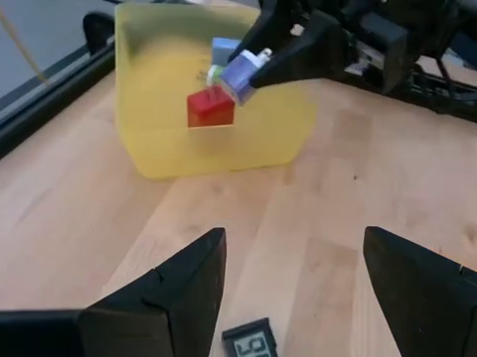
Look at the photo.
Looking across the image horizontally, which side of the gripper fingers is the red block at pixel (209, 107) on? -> left
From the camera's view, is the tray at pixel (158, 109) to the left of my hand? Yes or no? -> yes
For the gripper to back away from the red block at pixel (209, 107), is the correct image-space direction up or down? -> down
